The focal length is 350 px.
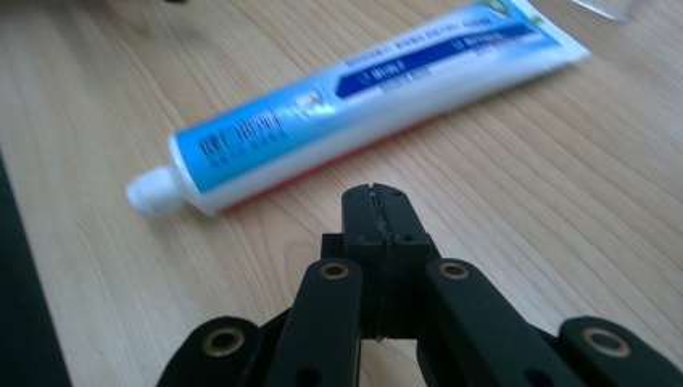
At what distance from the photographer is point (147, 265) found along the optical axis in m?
0.153

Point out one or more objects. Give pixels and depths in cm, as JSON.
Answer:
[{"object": "tube", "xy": [347, 104], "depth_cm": 14.0}]

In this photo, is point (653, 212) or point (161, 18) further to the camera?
point (161, 18)

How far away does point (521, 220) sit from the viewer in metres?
0.144

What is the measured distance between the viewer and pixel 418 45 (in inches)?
6.04

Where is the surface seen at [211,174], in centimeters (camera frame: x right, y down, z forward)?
(-4.9, -0.7, 13.2)

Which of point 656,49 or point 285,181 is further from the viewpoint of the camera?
point 656,49

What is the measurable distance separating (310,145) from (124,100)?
12.7 centimetres

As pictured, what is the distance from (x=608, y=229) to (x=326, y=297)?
13.3 centimetres

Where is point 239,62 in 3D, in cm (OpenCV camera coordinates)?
(-5.8, -7.5, 19.9)

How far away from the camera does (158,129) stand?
7.25 inches

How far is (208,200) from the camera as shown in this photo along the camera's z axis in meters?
0.136

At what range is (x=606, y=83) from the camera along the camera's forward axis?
0.167 metres

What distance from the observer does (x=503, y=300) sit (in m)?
0.061

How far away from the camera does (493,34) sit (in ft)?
0.534

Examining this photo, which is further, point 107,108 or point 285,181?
point 107,108

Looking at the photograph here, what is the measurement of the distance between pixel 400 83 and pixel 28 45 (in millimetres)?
244

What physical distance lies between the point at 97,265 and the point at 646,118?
0.256m
